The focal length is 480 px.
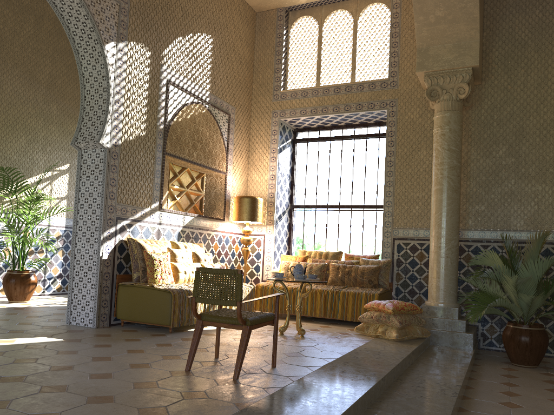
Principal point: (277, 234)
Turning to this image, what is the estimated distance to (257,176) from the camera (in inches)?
499

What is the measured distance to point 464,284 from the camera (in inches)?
407

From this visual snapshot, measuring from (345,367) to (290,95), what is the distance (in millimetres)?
8235

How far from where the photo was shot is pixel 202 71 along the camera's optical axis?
10.8 m

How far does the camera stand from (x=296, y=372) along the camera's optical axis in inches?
225

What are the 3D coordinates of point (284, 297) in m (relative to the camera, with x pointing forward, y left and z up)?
(10.66, -0.16, -1.41)

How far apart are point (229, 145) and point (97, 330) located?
227 inches

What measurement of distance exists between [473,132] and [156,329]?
7761 millimetres

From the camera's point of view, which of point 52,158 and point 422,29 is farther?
point 52,158

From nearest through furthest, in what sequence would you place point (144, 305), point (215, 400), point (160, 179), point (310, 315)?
1. point (215, 400)
2. point (144, 305)
3. point (160, 179)
4. point (310, 315)

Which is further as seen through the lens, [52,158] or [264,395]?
[52,158]

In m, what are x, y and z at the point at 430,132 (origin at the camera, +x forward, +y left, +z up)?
(10.84, -3.48, 2.31)

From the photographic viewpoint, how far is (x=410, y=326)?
873cm

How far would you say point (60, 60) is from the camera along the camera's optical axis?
43.9ft

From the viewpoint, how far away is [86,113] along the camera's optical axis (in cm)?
851

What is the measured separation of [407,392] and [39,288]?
1075 centimetres

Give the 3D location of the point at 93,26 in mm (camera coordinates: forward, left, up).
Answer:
(7974, 3049, 3458)

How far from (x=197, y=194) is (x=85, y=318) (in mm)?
4073

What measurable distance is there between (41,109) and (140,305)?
302 inches

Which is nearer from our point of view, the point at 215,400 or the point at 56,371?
the point at 215,400

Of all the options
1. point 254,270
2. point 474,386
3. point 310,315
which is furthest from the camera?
point 254,270

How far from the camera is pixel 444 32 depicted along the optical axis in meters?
9.61

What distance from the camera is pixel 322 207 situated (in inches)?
506
